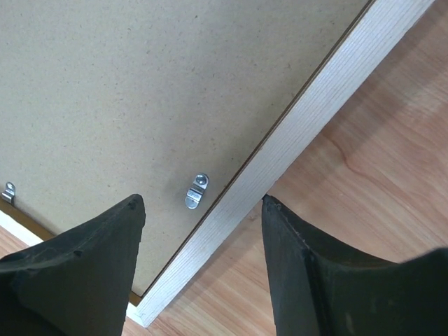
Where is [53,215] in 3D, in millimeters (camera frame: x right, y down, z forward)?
(-123, 35, 211)

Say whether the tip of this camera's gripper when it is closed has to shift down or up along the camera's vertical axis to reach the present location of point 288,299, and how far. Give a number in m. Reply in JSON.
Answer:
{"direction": "down", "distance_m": 0.023}

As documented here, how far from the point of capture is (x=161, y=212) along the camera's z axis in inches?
7.31

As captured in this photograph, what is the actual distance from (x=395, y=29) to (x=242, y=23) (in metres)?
0.062

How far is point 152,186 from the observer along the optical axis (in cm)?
17.9

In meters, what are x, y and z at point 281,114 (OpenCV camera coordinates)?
(0.027, -0.025, 0.143)

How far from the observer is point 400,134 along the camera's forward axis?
0.509ft

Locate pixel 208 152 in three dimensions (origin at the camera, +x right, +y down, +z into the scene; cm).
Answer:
(-0.8, -0.8, 16.2)

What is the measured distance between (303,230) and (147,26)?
4.63 inches

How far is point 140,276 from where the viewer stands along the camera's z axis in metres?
0.208

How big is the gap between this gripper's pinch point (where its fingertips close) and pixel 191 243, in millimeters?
32

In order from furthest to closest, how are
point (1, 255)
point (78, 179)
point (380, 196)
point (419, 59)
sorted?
point (1, 255), point (78, 179), point (380, 196), point (419, 59)

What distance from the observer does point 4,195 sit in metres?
0.211

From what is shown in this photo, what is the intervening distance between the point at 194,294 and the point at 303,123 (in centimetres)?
15.3

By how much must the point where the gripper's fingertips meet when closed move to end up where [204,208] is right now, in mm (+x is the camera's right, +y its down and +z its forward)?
(1, 6, 27)

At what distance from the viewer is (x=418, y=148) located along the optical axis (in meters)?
0.156

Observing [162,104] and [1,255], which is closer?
[162,104]

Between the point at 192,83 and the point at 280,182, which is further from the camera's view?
the point at 280,182

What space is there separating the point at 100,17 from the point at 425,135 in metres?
0.173

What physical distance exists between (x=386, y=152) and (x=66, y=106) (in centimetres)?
18.2

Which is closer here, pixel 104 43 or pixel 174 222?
pixel 104 43

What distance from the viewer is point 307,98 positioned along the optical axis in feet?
0.391

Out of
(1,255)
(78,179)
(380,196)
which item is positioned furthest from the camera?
(1,255)

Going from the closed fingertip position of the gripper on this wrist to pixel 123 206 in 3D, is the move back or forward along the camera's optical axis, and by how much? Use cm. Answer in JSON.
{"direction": "back", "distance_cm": 2.6}

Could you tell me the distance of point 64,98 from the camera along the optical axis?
0.173m

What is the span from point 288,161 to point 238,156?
3.4cm

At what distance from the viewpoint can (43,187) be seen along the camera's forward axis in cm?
20.3
